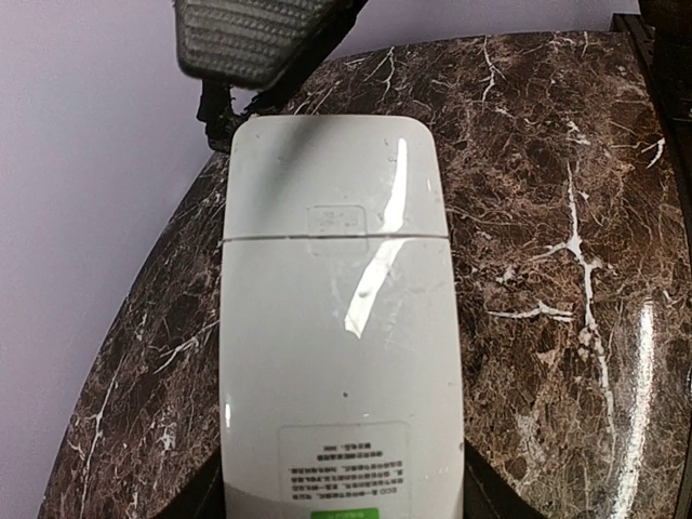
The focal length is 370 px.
Q: Need to know the nearer one: point column 87, row 447 or point column 288, row 112.
A: point column 87, row 447
Q: Work out how far point column 51, row 478 is from the camera's viewpoint.
A: approx. 395 millimetres
Q: Tell me the distance from the camera to point column 284, row 120.
A: approx. 92 millimetres
Q: Figure out whether point column 260, row 271 or point column 491, row 226 is nearer the camera.
A: point column 260, row 271
Q: distance camera point column 468, row 262
A: approx. 315 millimetres
Q: Straight-line distance, point column 87, row 447 to point column 284, row 120?
A: approx. 545 millimetres
